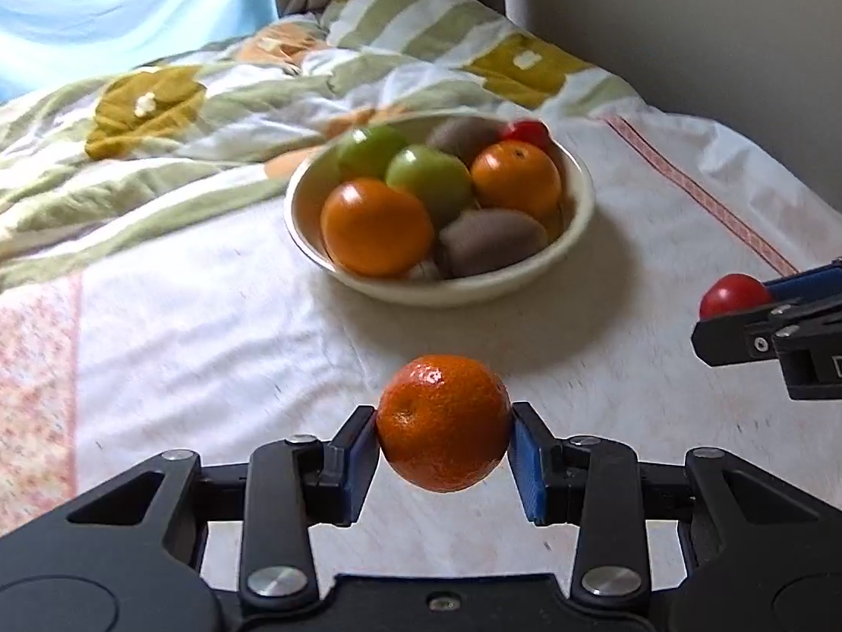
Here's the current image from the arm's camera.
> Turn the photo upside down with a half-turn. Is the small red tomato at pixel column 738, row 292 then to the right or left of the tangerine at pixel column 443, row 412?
Left
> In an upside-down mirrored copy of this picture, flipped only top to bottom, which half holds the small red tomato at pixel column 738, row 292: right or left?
Right
